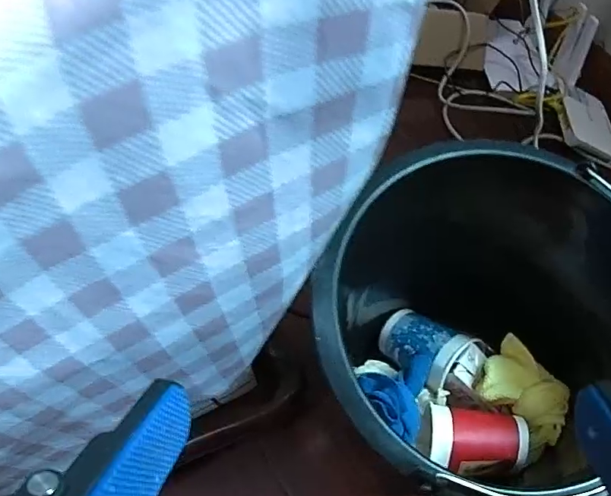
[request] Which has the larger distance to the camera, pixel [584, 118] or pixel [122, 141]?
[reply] pixel [584, 118]
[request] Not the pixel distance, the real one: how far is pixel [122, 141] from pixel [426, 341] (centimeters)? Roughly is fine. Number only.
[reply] 35
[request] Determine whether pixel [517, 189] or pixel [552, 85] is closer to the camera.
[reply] pixel [517, 189]
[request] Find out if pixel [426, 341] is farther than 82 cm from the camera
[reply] No.
